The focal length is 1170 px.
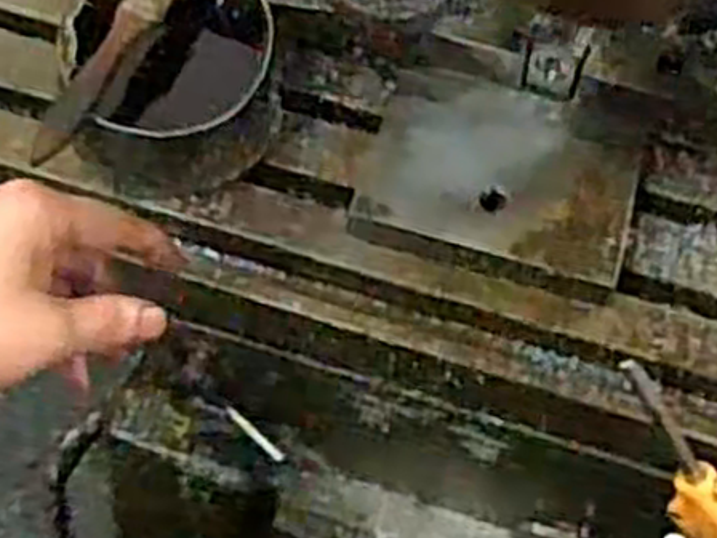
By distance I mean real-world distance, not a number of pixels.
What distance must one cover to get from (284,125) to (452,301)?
0.124 metres

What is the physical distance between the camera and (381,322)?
54.3cm

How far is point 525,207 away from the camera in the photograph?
0.556 meters

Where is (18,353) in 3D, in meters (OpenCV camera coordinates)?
(-0.114, 0.028, 0.395)

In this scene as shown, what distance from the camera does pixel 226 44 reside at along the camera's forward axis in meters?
0.598

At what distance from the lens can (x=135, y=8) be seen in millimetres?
543

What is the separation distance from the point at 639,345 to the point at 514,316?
5.9cm

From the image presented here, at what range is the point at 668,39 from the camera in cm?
56.4

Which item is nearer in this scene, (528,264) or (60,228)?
(60,228)

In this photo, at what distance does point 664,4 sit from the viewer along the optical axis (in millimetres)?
556

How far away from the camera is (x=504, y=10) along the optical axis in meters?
0.567

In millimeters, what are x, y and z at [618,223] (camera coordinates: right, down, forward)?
(124, -22, 556)

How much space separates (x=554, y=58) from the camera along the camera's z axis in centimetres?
57.8

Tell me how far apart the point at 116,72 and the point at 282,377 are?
0.183m

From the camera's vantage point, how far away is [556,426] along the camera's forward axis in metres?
0.560

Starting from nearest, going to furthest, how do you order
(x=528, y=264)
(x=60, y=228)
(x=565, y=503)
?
(x=60, y=228)
(x=528, y=264)
(x=565, y=503)

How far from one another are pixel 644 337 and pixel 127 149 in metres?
0.261

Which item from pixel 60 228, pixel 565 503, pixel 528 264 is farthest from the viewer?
pixel 565 503

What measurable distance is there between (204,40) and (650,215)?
0.241m

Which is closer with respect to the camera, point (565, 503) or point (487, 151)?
point (487, 151)

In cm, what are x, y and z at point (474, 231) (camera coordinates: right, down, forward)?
(5.5, -1.8, 55.2)

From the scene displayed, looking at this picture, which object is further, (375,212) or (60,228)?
(375,212)

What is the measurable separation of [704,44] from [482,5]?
10.8cm
